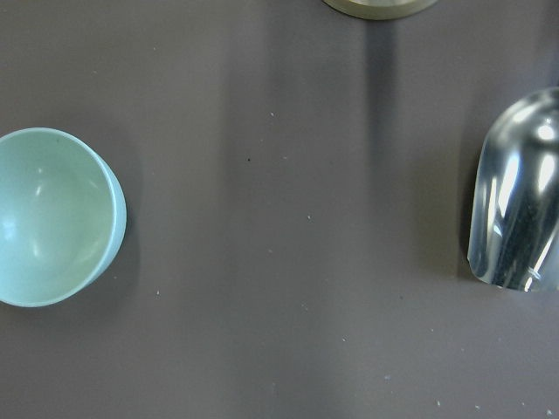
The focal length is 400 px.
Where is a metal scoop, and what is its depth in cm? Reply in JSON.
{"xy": [513, 250], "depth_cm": 30.5}
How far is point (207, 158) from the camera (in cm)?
35.2
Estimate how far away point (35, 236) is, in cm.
36.2
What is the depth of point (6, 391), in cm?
35.4
